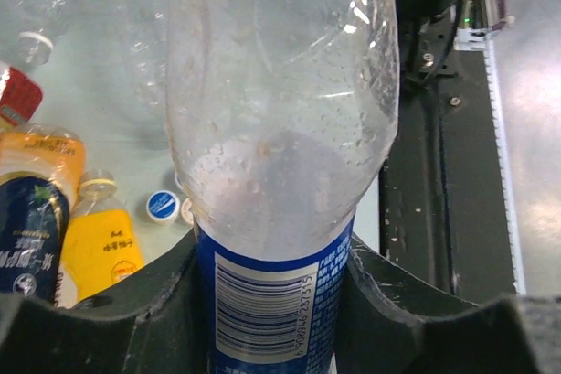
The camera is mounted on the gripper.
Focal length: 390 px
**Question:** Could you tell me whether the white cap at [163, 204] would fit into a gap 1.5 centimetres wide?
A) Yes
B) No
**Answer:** B)

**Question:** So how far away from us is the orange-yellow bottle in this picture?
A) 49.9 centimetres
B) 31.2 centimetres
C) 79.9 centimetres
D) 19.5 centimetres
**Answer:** B)

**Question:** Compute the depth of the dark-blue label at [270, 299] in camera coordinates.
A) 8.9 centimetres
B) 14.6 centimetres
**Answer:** A)

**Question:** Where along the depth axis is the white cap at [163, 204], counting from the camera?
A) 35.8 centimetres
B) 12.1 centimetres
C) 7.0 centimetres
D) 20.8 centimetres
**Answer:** A)

